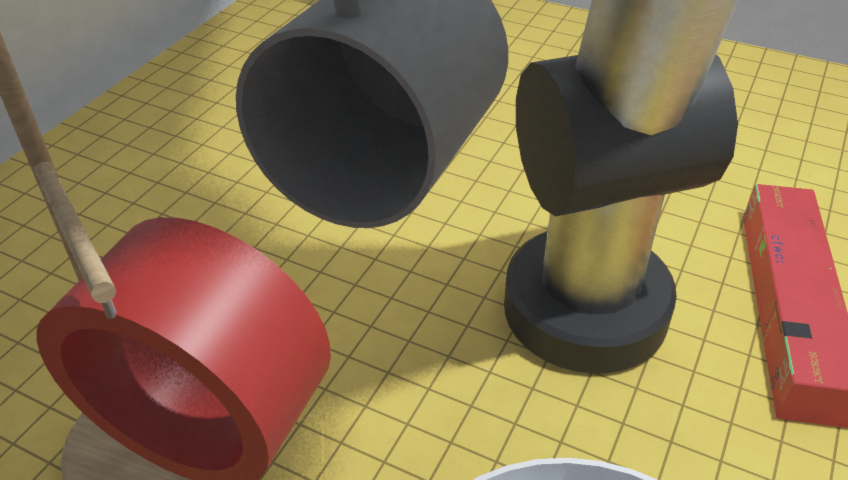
The spot at [170, 183] vs the box at [798, 305], which is nearer the lens?
The box at [798, 305]
The spot at [494, 122] vs the spot at [656, 243], which is nearer the lens?
The spot at [656, 243]
The spot at [544, 290] vs the spot at [236, 287], which is nearer the lens?
The spot at [236, 287]
The spot at [416, 133] vs the spot at [6, 263], which is nearer the lens?
The spot at [416, 133]
